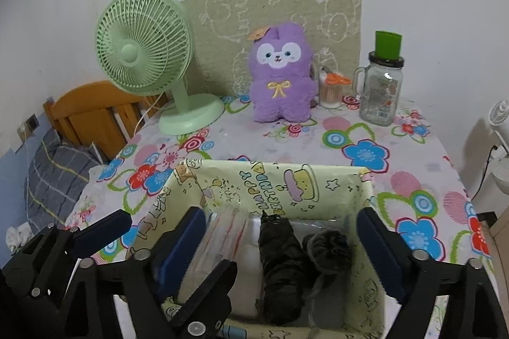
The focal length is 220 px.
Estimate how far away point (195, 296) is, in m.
0.073
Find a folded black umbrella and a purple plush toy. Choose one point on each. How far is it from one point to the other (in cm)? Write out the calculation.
Folded black umbrella: at (281, 266), depth: about 16.2 cm
Purple plush toy: at (281, 76), depth: about 40.3 cm
Gap across the image: about 24.1 cm
Depth gap = 40.3 - 16.2 = 24.1 cm
Total distance = sqrt(gap across the image^2 + depth gap^2) = sqrt(24.1^2 + 24.1^2) = 34.1 cm
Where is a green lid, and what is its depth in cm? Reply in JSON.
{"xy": [388, 45], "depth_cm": 31.9}
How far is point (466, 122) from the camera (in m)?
0.504
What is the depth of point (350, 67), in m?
0.484
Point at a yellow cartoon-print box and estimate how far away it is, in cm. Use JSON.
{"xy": [367, 305], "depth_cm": 11.8}
